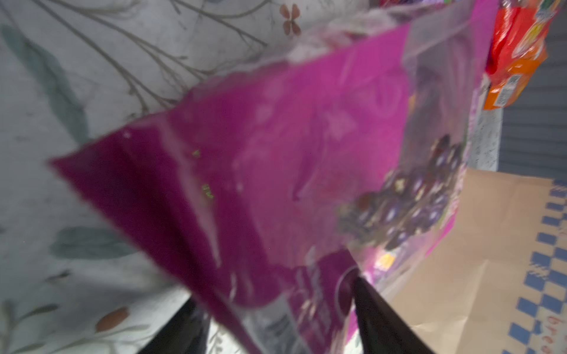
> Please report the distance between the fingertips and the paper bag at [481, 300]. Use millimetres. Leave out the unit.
238
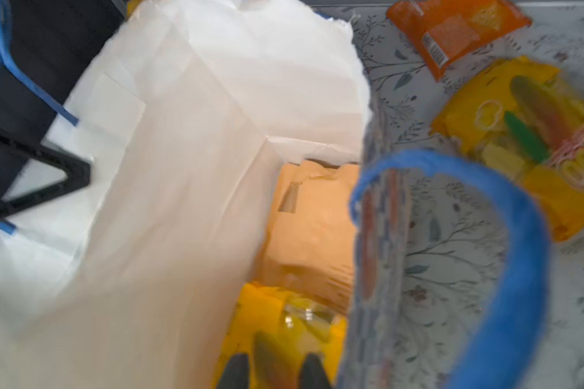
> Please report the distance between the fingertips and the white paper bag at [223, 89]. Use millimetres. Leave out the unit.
248
